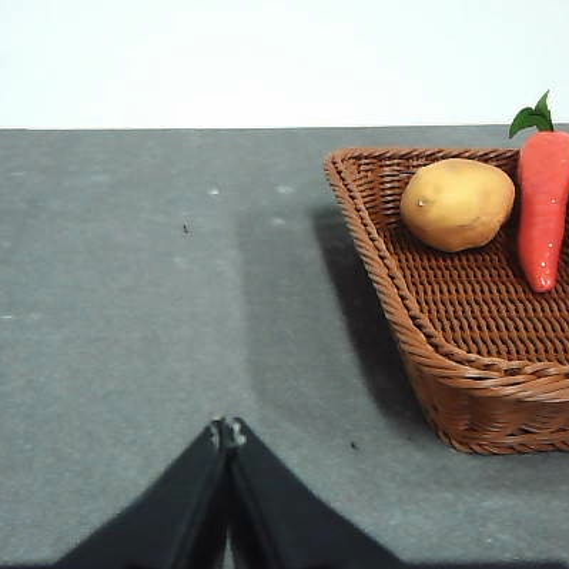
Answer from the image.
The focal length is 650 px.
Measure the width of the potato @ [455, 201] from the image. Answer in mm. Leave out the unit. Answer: 67
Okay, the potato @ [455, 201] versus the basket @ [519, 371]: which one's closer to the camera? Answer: basket
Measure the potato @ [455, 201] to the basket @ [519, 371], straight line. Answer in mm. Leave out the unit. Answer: 186
